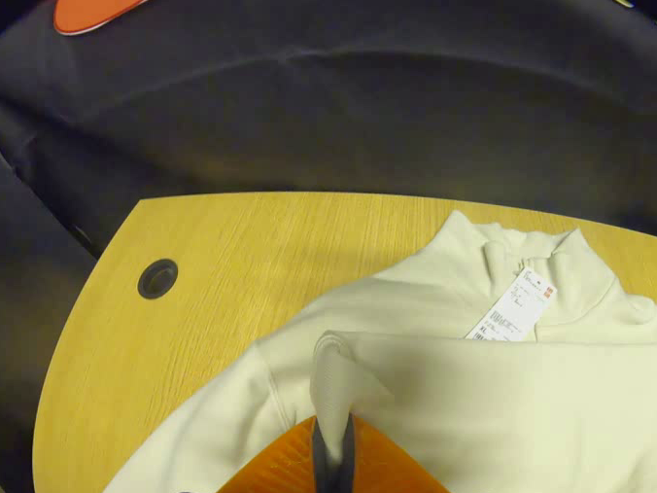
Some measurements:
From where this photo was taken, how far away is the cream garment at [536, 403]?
17.1 centimeters
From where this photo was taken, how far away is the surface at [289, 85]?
30.7 centimeters
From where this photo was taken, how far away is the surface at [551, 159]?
28.9 centimeters
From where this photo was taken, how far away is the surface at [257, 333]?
30.0 centimeters
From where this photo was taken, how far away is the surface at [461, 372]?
19.7 centimeters
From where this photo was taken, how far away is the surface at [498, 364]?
19.9 centimeters
